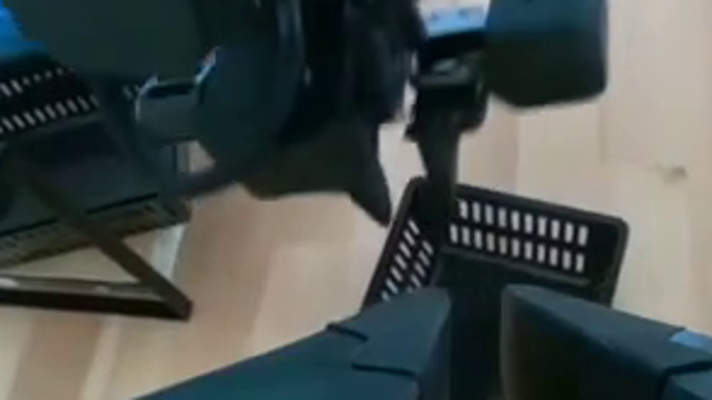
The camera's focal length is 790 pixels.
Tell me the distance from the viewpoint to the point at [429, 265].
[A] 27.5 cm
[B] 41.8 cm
B
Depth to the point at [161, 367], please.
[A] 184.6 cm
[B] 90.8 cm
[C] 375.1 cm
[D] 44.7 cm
D
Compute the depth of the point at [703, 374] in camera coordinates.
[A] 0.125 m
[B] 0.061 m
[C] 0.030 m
B
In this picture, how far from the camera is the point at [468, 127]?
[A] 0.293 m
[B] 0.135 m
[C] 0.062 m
A
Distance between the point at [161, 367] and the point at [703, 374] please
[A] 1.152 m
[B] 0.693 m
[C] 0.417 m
C
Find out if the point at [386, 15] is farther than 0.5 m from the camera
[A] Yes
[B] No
B
